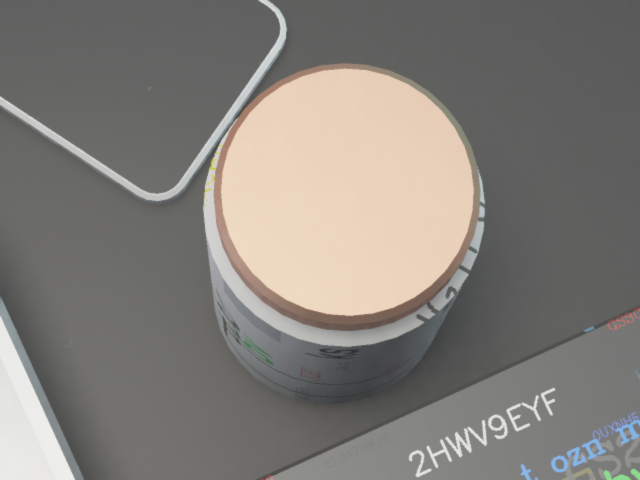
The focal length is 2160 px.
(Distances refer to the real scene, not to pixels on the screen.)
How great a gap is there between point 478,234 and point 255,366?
118mm

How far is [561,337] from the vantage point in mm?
698

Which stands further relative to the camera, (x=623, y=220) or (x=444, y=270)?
(x=623, y=220)

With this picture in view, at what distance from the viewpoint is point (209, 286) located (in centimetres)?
69.8

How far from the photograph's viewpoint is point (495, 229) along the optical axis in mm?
705

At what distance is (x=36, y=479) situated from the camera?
682mm

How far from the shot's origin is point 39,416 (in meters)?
0.622

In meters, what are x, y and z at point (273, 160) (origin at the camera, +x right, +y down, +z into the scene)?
(-0.012, -0.020, 0.550)

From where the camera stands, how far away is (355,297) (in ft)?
1.784

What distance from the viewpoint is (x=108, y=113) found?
0.700 meters

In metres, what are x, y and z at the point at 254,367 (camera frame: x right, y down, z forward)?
(-0.020, 0.039, 0.665)

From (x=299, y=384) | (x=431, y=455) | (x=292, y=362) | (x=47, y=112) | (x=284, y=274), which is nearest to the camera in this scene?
(x=431, y=455)

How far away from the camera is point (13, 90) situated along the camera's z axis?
700 mm

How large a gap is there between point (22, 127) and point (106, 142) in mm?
30

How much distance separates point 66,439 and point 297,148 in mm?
179

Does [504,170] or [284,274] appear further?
[504,170]

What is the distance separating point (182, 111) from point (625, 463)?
1.030 ft
